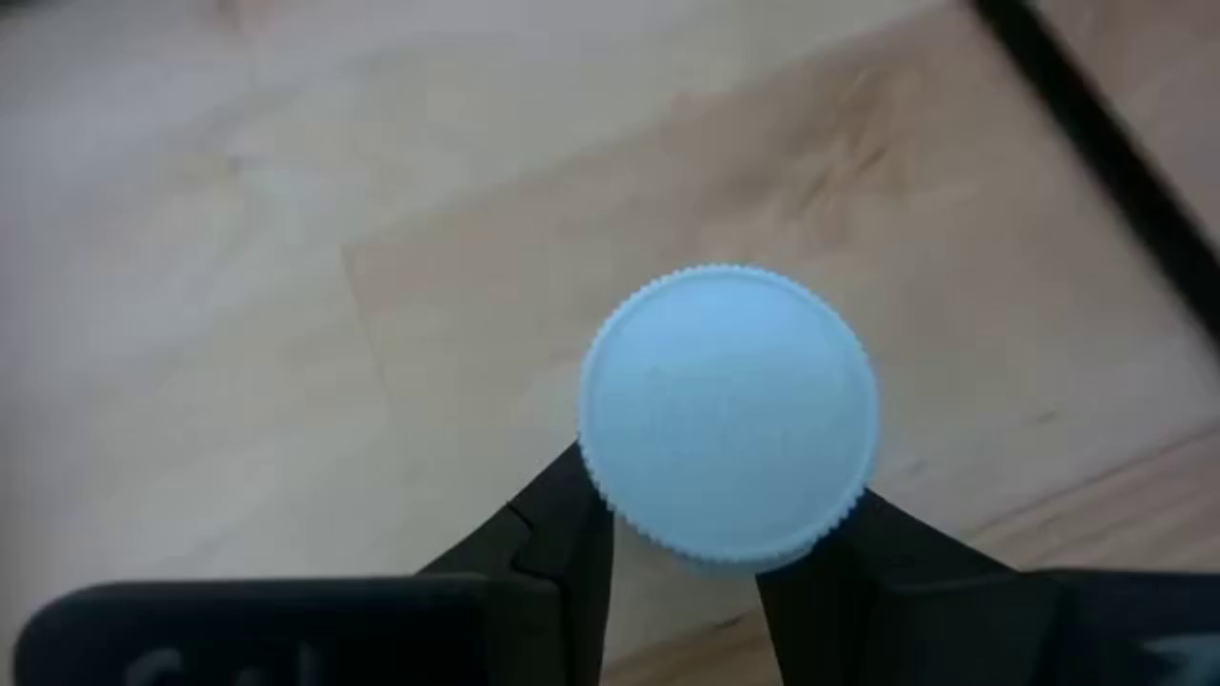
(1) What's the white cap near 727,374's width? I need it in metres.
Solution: 0.029 m.
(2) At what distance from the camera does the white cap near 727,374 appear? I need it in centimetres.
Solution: 6.1 cm.
